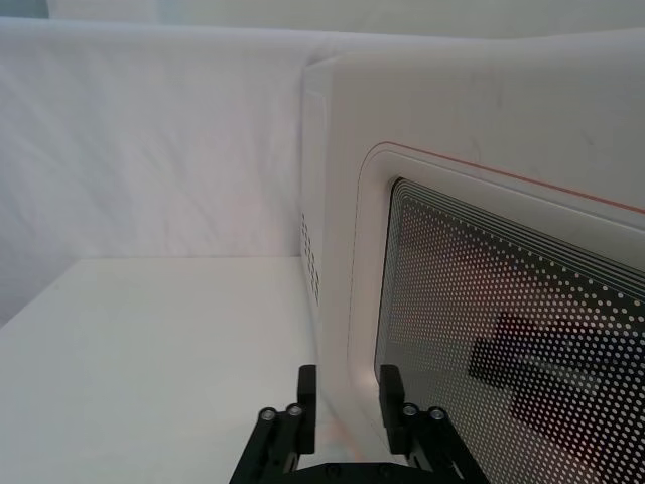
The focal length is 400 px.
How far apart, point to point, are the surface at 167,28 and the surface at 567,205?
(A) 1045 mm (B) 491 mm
B
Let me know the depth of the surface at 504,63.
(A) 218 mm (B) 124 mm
B
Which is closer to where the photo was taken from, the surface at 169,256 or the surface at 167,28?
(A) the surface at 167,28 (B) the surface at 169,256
A
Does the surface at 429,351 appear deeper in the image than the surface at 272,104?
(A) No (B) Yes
A
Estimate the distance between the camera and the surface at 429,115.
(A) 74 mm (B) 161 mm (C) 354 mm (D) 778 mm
B
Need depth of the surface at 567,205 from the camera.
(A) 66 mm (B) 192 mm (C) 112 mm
C
